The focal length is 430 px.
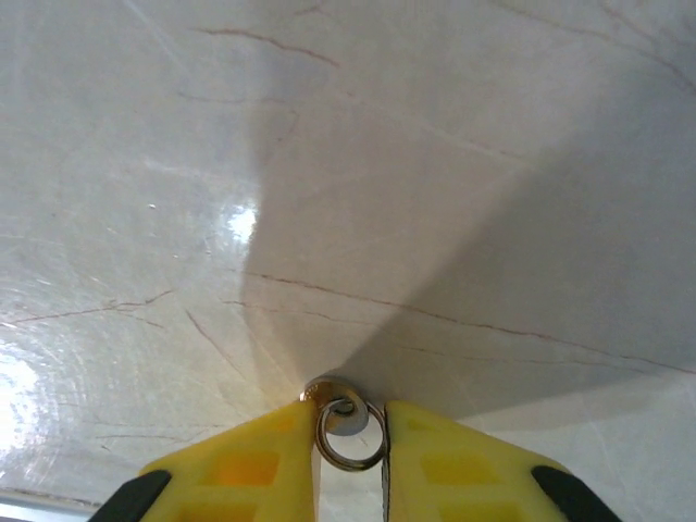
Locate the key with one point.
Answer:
[340, 417]

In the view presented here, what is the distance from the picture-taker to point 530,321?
0.252 ft

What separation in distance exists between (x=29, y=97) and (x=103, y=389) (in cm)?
6.3

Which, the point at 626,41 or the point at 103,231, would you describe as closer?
the point at 626,41

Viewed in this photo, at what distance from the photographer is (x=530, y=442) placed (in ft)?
0.308

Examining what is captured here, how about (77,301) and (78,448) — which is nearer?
(77,301)

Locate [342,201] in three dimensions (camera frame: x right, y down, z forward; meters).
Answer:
(0.000, -0.010, 0.068)

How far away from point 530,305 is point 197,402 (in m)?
0.073

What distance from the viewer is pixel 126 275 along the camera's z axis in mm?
79

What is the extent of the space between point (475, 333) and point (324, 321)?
28 mm

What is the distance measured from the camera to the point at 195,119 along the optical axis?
63mm

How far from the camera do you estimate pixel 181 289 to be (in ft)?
0.261

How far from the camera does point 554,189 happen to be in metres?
0.064

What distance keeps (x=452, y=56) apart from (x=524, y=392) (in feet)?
0.214

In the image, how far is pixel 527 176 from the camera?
0.063m

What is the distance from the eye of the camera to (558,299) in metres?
0.074

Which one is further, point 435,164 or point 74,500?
point 74,500

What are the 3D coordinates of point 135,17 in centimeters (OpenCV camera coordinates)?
(-2.8, -3.3, 5.6)
